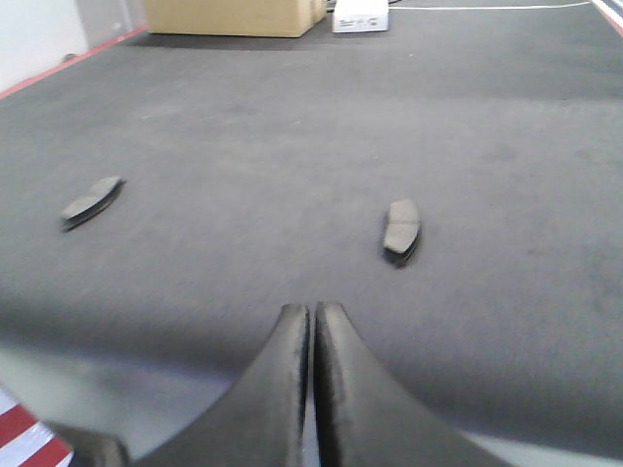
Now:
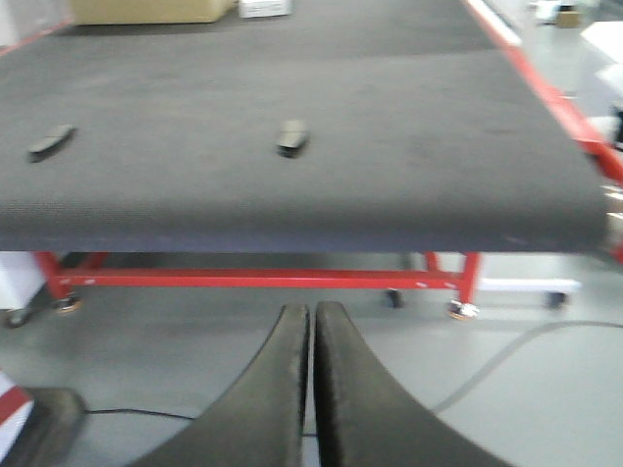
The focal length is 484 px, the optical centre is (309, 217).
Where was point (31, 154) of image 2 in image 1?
[65, 220]
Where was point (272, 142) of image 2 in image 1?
[371, 234]
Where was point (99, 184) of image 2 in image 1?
[136, 283]
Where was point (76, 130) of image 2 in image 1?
[123, 184]
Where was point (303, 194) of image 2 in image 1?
[421, 345]
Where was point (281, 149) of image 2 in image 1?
[384, 250]
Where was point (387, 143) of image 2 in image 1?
[544, 257]
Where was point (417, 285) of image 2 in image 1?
hidden
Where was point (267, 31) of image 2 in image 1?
[363, 53]
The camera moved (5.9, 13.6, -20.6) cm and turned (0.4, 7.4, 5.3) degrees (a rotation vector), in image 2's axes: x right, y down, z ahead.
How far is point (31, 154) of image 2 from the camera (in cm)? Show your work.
In image 1: (65, 220)
Lens distortion: small
Corrected for the turn = (65, 220) rotated by (-0.4, -7.4, -5.3) degrees = (-18, 251)
Parallax in y = 251 − 154 = 97 px
Pixels from centre = 251 − 217 = 34 px
Depth = (focal length × move down − pixels from centre × move ahead) / parallax = (484 × 13.6 − 34 × (-20.6)) / 97 = (6582.4 − (-700.4)) / 97 = 7282.8 / 97 = 75.1 cm
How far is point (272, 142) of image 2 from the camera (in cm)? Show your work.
In image 1: (371, 234)
Lens distortion: small
Corrected for the turn = (371, 234) rotated by (-0.4, -7.4, -5.3) degrees = (310, 234)
Parallax in y = 234 − 142 = 92 px
Pixels from centre = 234 − 217 = 17 px
Depth = (focal length × move down − pixels from centre × move ahead) / parallax = (484 × 13.6 − 17 × (-20.6)) / 92 = (6582.4 − (-350.2)) / 92 = 6932.6 / 92 = 75.4 cm
